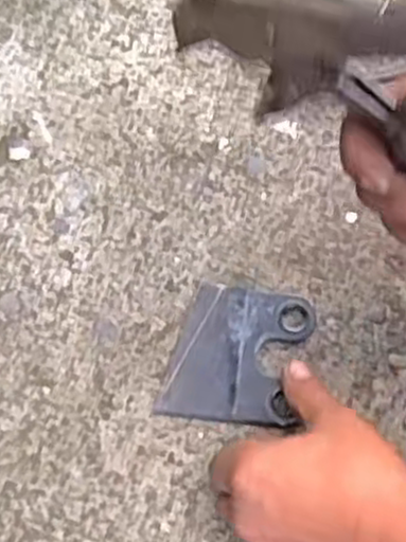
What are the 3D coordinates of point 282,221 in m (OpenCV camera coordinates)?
(0.052, -0.032, 0.548)

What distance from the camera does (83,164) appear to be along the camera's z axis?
54.8 centimetres

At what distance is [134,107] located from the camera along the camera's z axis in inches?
21.77

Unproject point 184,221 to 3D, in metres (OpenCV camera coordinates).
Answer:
(-0.011, -0.032, 0.546)

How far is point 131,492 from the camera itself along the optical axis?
52.5cm

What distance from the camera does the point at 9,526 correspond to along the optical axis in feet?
1.707

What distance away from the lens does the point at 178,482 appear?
1.724 ft

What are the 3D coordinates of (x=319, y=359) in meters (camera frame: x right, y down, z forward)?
(0.075, 0.056, 0.538)

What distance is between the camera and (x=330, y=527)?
418mm

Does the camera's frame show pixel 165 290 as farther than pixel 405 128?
Yes

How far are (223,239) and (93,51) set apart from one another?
0.495 ft

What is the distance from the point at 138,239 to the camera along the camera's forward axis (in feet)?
1.782

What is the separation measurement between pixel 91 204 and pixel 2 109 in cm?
8.4

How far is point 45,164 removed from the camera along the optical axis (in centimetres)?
54.7

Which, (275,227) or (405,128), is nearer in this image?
(405,128)

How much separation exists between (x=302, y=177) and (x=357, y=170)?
0.196 m

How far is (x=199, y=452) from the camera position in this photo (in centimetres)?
52.8

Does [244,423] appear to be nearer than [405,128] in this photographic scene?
No

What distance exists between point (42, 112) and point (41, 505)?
0.242m

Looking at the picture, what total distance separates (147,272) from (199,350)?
60mm

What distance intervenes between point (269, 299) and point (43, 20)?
0.235 m
